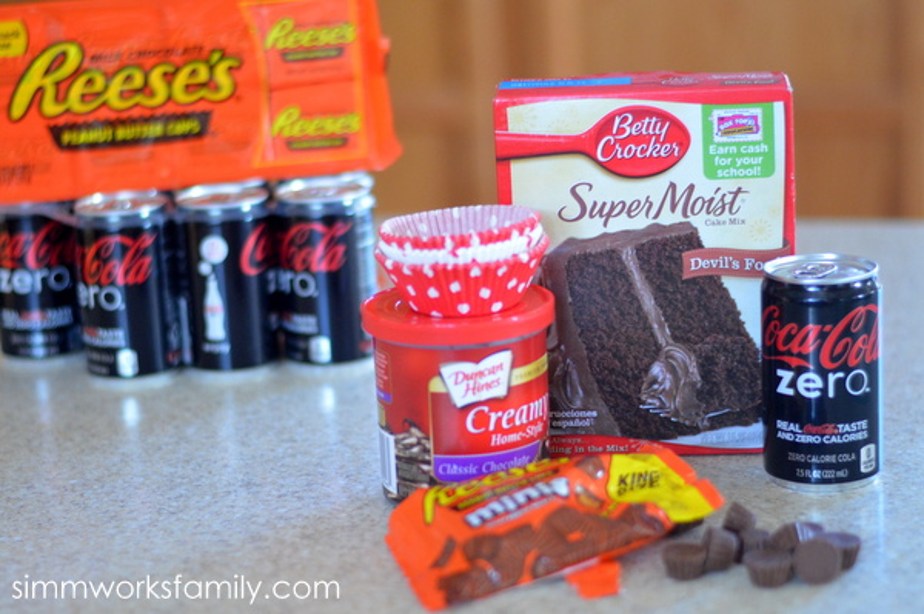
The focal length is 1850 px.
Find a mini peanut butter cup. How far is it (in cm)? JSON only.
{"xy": [793, 534], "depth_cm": 75.1}
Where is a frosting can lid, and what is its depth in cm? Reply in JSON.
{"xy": [455, 328], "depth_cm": 79.1}
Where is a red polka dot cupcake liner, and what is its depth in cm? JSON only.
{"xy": [465, 260], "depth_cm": 78.8}
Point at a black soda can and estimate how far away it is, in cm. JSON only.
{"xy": [823, 371], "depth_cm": 79.5}
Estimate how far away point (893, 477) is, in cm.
83.5
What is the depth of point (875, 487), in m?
0.824
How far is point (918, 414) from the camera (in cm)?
91.5
